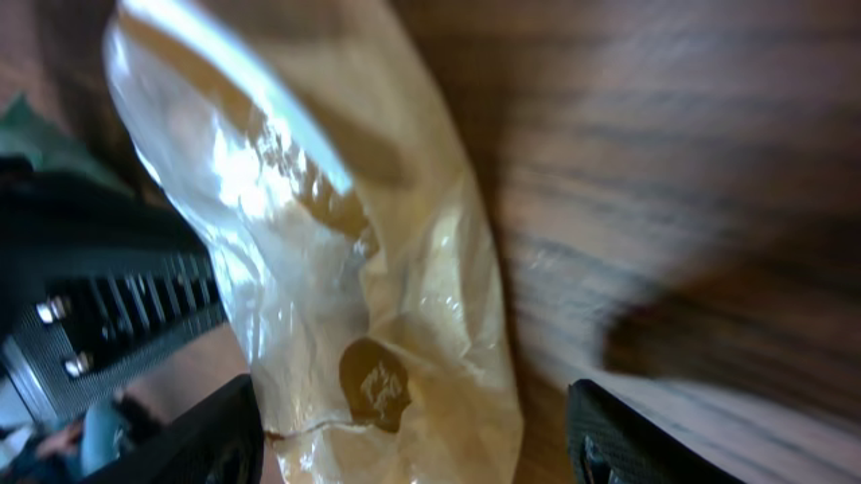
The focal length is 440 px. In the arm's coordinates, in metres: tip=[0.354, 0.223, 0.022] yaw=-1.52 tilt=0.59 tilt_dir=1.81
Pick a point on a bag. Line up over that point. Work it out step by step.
Bag: pixel (312, 174)
Where the gripper would land: (438, 384)
Gap right in the picture ≈ -0.028 m
Gap up in the picture ≈ 0.045 m
Picture right, in the arm's axes = (cos(yaw), sin(yaw)) = (cos(-1.52), sin(-1.52)) = (0.051, -0.999)
Picture up, in the arm's axes = (-sin(yaw), cos(yaw)) = (0.999, 0.051)
Move = gap right * picture right + gap up * picture up = -0.028 * (0.051, -0.999) + 0.045 * (0.999, 0.051) = (0.044, 0.030) m
New position = tip + move = (0.354, 0.223) + (0.044, 0.030) = (0.398, 0.253) m
Distance to move = sqrt(0.044^2 + 0.030^2) = 0.053 m
Lined up to begin with (within 0.02 m)? 0.053 >= 0.02, so no
